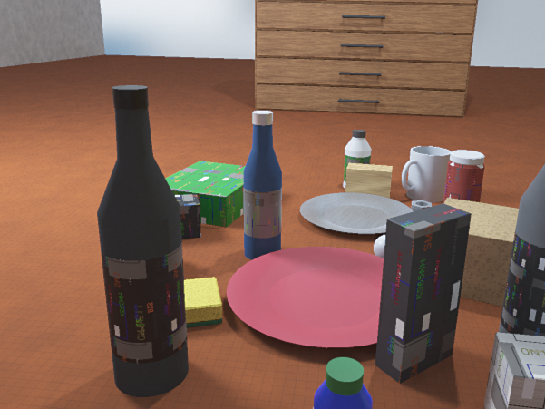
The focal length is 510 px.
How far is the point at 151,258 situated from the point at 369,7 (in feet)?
5.806

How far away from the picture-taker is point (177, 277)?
19.70 inches

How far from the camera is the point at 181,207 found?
86.4 cm

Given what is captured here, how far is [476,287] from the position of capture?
0.681m

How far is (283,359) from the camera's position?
0.573 meters

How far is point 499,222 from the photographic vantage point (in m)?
0.701

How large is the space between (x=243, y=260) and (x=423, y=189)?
1.514ft

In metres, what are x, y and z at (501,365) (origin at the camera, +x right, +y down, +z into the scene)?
(0.205, 0.144, 0.447)

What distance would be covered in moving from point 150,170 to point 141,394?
0.740 ft

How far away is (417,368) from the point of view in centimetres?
54.2

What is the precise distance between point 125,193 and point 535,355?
0.389 meters

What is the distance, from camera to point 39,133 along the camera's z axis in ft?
5.471

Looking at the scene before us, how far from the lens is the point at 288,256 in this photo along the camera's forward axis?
78.9 cm

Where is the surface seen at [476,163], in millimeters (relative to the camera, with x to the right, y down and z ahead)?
(377, -75, 914)

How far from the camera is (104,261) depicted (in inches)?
19.03

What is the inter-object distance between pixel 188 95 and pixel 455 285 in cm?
219.6

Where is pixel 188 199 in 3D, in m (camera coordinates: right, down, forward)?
(-0.147, -0.010, 0.893)

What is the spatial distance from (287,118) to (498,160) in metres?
0.853
